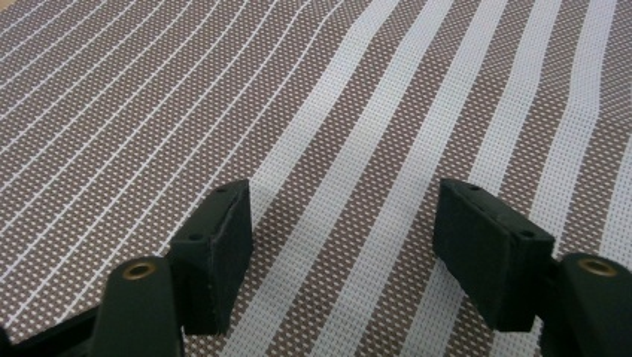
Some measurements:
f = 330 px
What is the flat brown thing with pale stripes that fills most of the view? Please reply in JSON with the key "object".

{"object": "woven striped mat or cloth"}

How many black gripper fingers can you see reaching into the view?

There are two black gripper fingers.

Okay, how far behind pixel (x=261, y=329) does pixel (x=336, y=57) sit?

1.7in.

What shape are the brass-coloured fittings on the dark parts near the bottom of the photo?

Round

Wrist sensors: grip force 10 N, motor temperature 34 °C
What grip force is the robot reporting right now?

10 N

